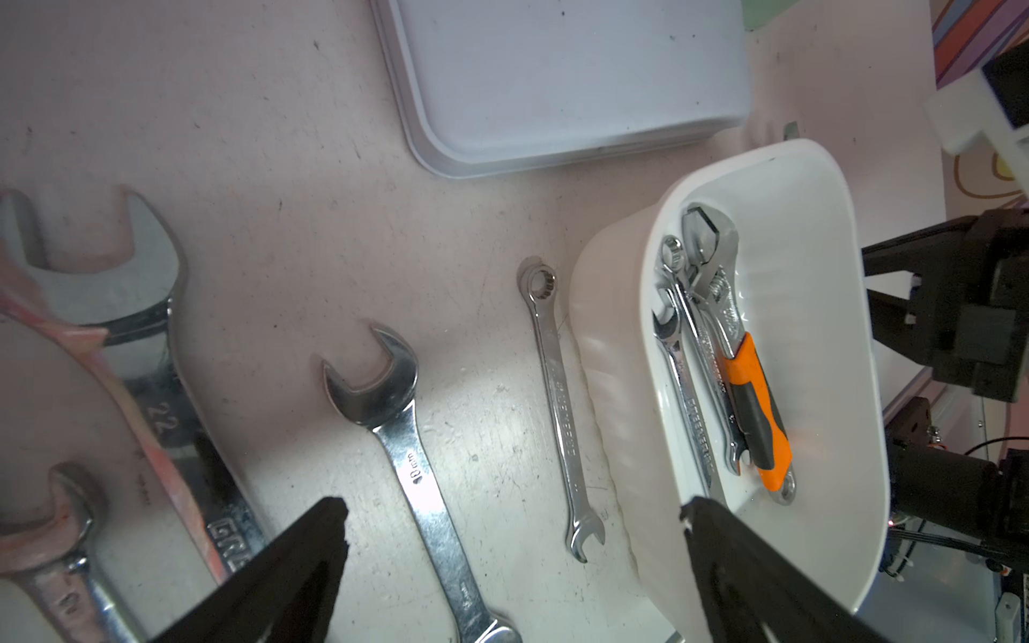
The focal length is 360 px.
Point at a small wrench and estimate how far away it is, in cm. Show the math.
Pixel: (537, 279)
Edges: (534, 257), (586, 538)
Apparent size = sqrt((586 - 534)^2 + (538 - 257)^2) = 286 px
Actual size: about 14.3 cm
Depth = focal length * actual size / apparent size = 360 * 14.3 / 286 = 18.0 cm
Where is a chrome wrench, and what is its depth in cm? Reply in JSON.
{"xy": [377, 405], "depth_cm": 14.5}
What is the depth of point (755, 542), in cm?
7.5
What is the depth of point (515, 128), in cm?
14.5
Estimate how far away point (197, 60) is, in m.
0.120
